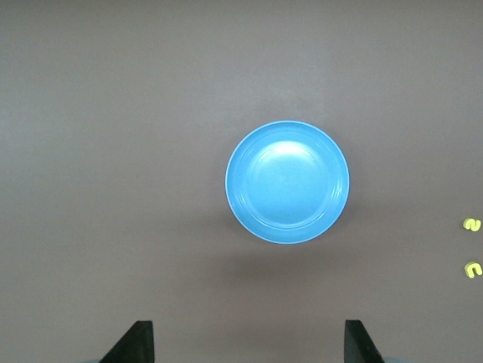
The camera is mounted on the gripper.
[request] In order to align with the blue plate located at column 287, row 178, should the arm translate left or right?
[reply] Right.
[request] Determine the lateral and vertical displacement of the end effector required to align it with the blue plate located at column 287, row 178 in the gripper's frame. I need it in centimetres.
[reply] 3.8 centimeters right, 7.3 centimeters up.
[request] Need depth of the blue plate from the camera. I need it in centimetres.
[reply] 53.4 centimeters.
